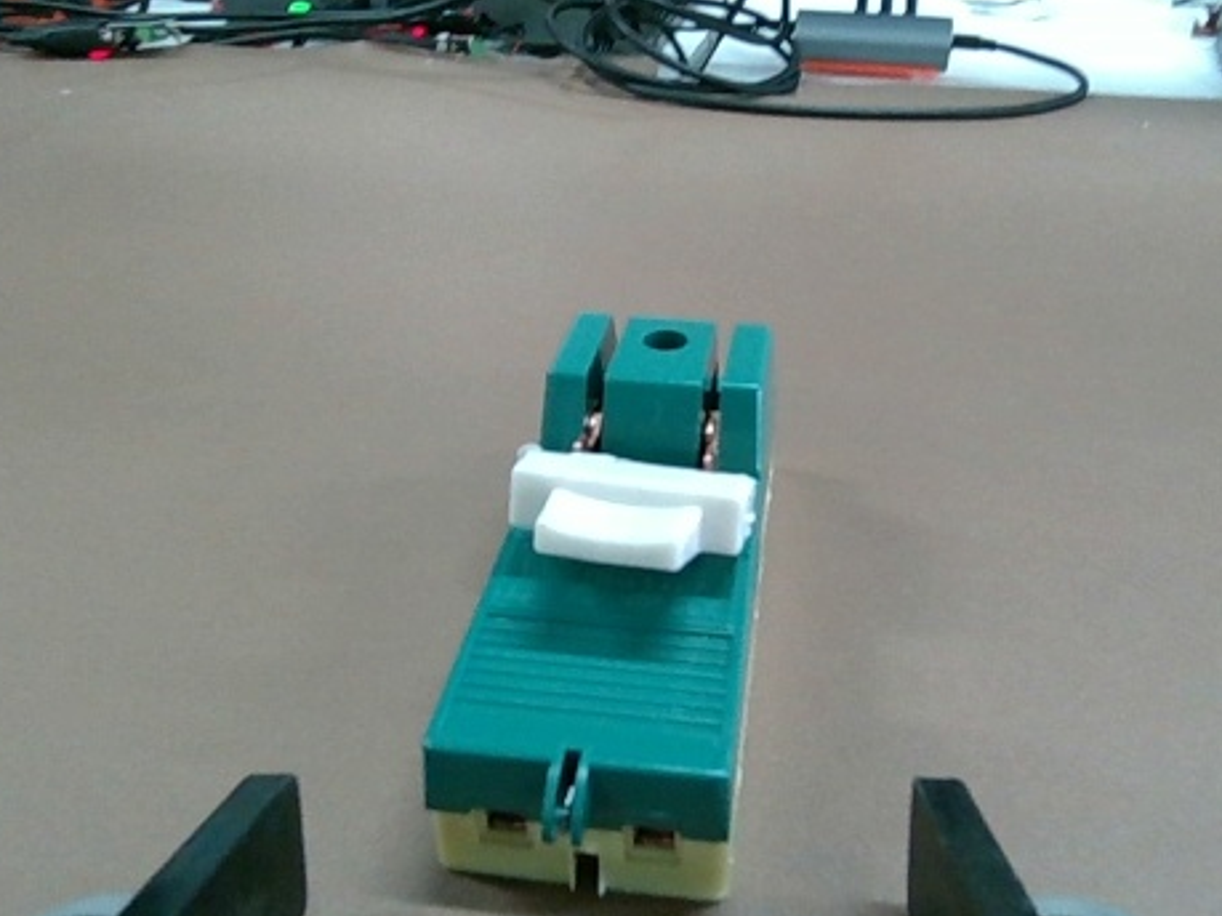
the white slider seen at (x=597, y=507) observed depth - 159 mm
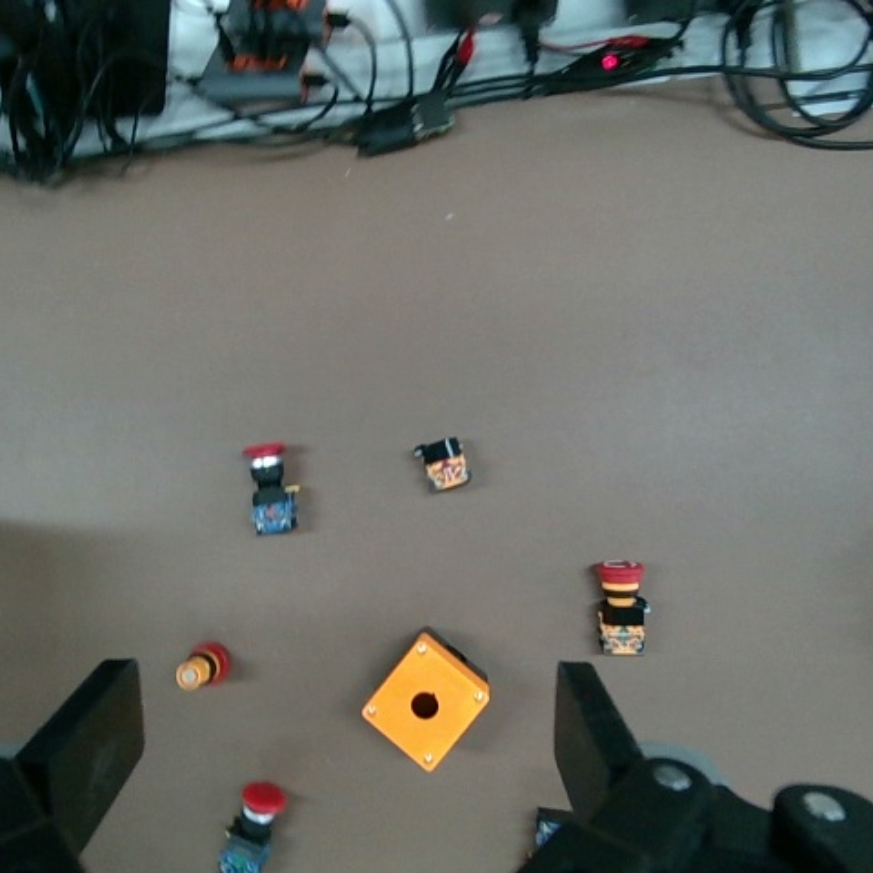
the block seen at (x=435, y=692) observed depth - 555 mm
